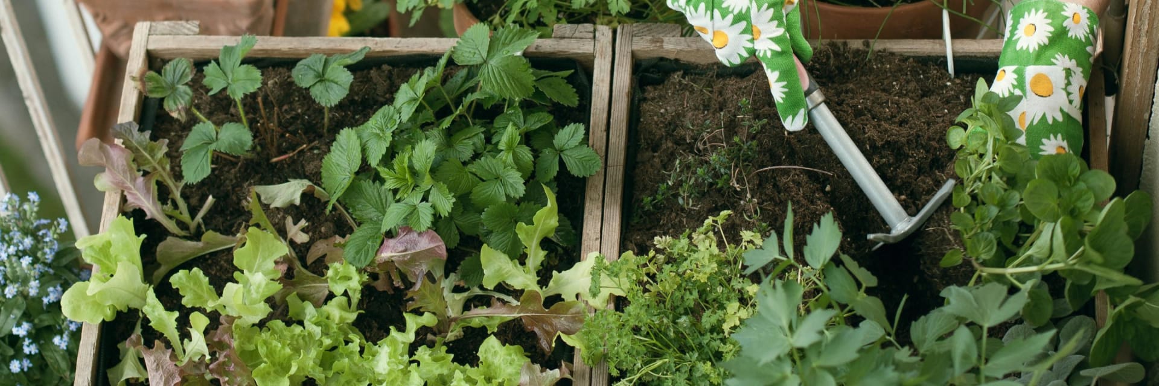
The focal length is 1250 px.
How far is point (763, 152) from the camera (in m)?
1.054
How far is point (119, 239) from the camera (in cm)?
109.1
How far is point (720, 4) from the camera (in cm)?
98.0
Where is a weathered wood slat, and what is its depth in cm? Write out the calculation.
Position in the image: (343, 46)
Edge pixels: (148, 46), (590, 46)
Apparent size = 590 - 148 = 442 px
Actual size: about 41.5 cm
Distance = focal length * actual size / apparent size = 1250 * 41.5 / 442 = 117.4 cm
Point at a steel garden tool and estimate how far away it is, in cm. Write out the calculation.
Position in the image: (868, 173)
Edge pixels: (804, 90), (916, 230)
Apparent size = sqrt((916 - 804)^2 + (230 - 90)^2) = 179 px
Actual size: about 14.1 cm
Distance = focal length * actual size / apparent size = 1250 * 14.1 / 179 = 98.5 cm
